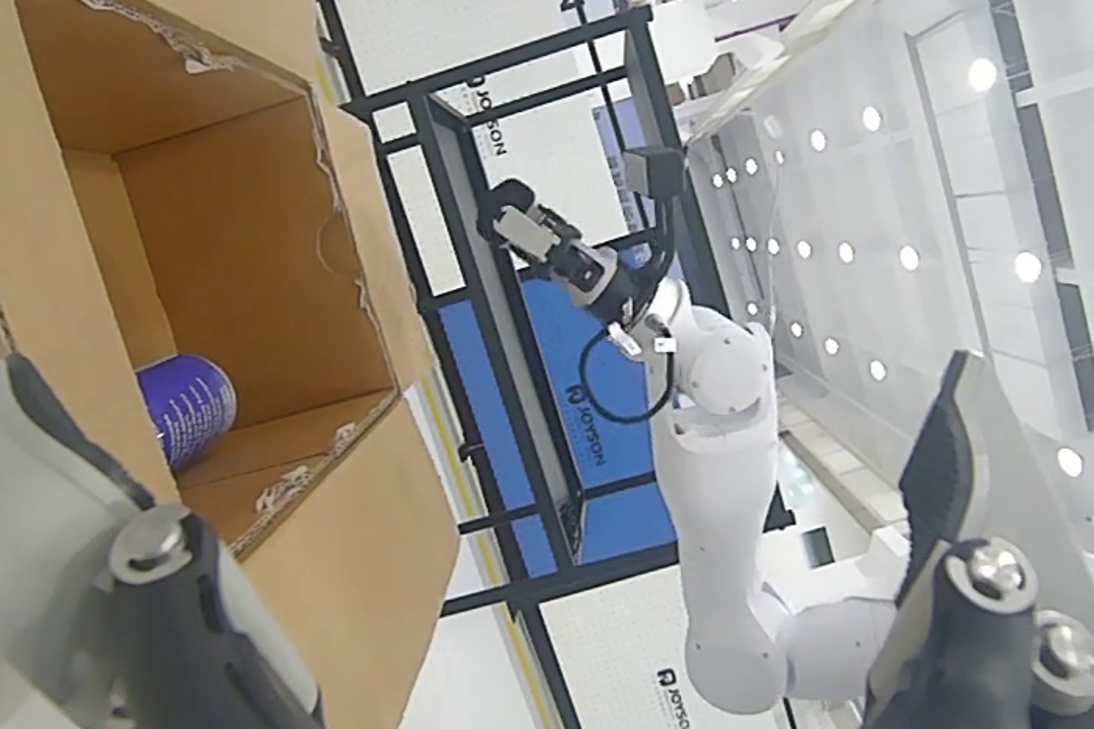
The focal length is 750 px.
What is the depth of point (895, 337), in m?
6.030
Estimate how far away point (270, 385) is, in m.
0.552
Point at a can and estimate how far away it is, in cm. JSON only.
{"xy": [190, 399], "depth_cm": 43.5}
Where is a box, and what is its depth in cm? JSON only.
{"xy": [88, 95], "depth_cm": 39.8}
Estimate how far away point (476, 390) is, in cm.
348.6
